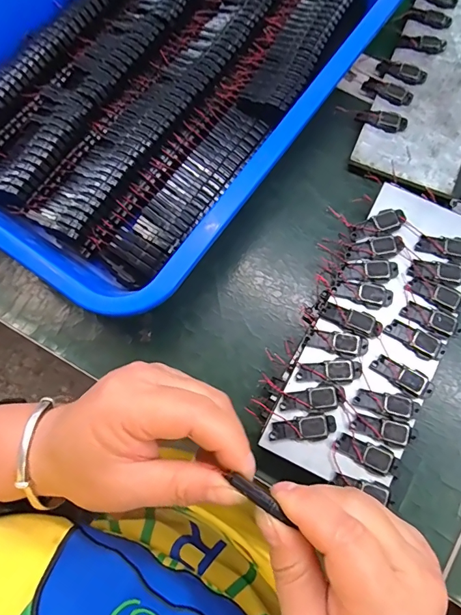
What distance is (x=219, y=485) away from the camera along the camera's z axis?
0.584 feet

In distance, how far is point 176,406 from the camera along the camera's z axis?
0.174 metres

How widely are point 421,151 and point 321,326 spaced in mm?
169

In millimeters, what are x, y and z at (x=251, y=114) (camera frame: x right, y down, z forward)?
(17, -143, 318)

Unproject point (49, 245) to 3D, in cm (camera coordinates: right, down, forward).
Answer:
(-12.4, -4.1, 29.6)

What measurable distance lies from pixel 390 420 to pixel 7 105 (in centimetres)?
34.3

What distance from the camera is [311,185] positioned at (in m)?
0.319

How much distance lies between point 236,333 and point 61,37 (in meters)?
0.257

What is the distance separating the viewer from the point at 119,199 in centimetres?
30.0

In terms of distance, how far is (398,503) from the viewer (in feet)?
0.798

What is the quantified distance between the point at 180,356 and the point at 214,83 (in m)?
0.201

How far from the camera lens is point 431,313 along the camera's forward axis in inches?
9.90

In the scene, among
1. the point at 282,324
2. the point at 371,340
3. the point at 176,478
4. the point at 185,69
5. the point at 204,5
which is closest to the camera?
the point at 176,478

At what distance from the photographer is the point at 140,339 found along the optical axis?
29.0cm

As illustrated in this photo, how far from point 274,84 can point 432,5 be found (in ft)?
0.597

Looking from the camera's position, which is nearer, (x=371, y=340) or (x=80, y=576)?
(x=80, y=576)

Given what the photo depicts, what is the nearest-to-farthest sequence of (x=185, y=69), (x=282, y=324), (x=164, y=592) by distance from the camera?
(x=164, y=592) < (x=282, y=324) < (x=185, y=69)

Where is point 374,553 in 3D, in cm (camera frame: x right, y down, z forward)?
(5.6, 9.6, 14.9)

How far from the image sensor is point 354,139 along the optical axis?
32.2cm

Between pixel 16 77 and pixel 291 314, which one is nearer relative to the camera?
pixel 291 314

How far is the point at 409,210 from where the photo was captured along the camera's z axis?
27.7 cm

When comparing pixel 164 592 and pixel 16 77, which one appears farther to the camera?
pixel 16 77

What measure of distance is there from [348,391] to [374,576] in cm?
11.1
